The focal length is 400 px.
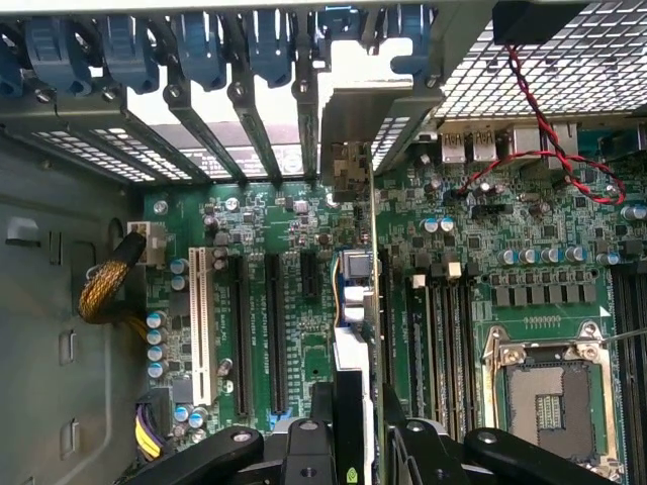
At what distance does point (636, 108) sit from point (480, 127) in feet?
0.249

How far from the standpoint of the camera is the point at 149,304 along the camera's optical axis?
0.748ft

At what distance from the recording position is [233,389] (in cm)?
22.6

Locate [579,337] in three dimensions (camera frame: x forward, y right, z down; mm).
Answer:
(231, 151, 53)

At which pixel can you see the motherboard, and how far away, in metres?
(293, 333), 0.230 metres

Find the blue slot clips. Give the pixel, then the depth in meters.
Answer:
(203,52), 0.111 meters

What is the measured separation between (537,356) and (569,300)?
3.7cm

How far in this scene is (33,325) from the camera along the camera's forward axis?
0.489ft

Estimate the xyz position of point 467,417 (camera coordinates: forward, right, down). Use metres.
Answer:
(0.227, 0.083, 0.098)

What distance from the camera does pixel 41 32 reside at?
4.24 inches

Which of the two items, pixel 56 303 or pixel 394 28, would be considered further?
pixel 56 303

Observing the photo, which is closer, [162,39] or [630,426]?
[162,39]

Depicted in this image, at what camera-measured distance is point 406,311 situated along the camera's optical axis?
9.11 inches

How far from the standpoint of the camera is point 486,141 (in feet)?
0.728

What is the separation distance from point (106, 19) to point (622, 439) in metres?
0.317

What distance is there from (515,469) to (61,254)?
7.05 inches

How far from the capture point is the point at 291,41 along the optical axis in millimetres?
118

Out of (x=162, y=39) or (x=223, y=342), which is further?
(x=223, y=342)

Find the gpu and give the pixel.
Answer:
(353, 302)

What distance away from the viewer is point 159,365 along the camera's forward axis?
0.219m
